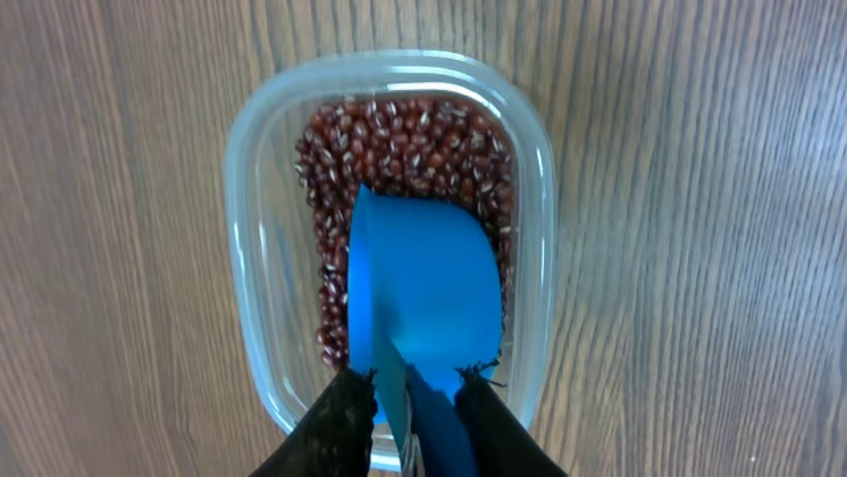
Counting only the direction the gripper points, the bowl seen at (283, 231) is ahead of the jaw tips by 15 centimetres.
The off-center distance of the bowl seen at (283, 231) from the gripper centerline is 8 centimetres to the left.
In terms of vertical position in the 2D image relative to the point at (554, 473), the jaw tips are further up.
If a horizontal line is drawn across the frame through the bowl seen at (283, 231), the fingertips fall below it.
